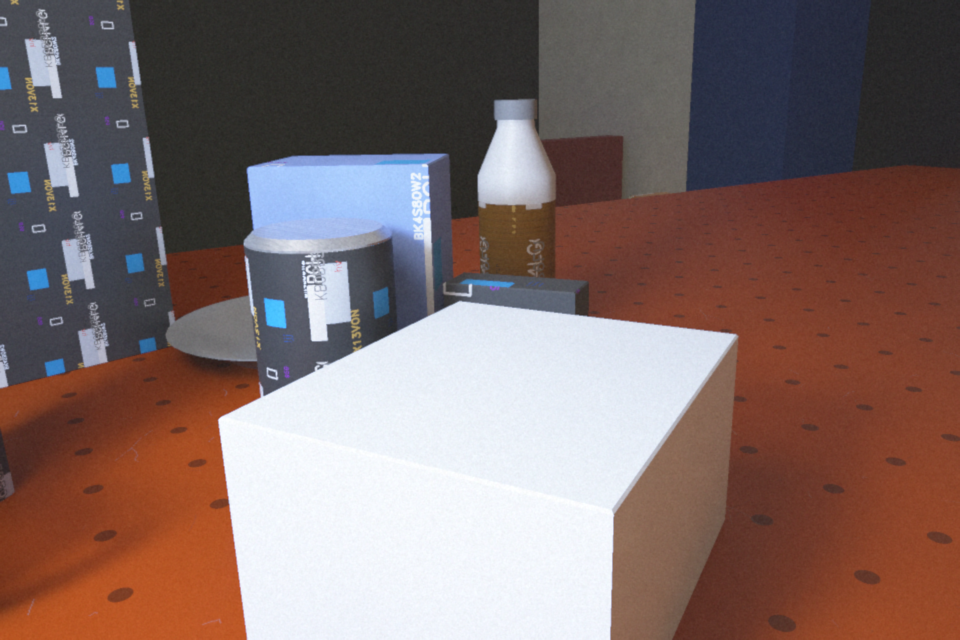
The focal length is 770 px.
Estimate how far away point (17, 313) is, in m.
0.506
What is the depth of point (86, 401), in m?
0.482
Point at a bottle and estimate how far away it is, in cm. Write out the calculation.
Pixel: (517, 197)
Edge pixels: (478, 189), (554, 189)
Size in pixels = 554 - 478 = 76 px
Actual size ~ 5.4 cm
Depth = focal length * actual size / size in pixels = 770 * 5.4 / 76 = 54.7 cm
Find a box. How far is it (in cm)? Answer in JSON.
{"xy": [485, 482], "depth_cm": 19.8}
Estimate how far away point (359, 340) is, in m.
0.338
